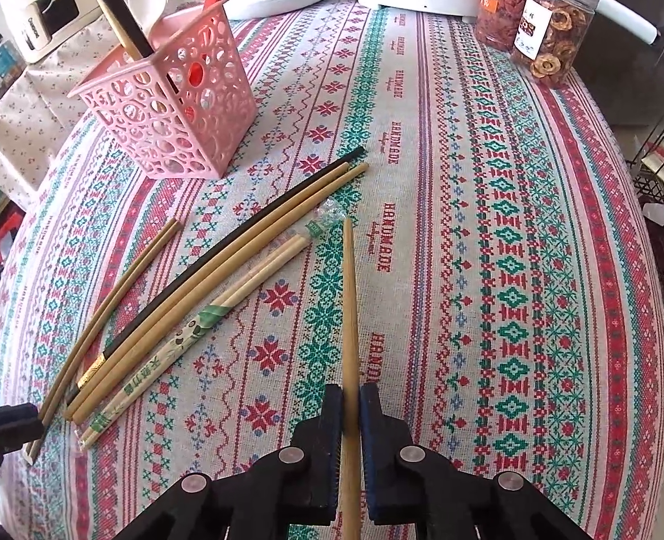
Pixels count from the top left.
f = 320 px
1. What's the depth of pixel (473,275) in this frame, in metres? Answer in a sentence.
The camera is separated from pixel (473,275) by 0.145 metres.
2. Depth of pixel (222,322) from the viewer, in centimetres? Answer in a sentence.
Pixel (222,322) appears at a camera distance of 15.0 centimetres.
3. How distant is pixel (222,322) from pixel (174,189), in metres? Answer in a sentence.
The straight-line distance between pixel (174,189) and pixel (222,322) is 0.106 metres.
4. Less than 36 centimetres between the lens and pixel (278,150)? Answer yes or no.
yes
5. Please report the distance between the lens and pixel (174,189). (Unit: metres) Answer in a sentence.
Pixel (174,189) sits 0.192 metres from the camera.
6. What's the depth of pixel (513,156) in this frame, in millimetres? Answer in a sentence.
Seen from the camera, pixel (513,156) lies at a depth of 173 millimetres.
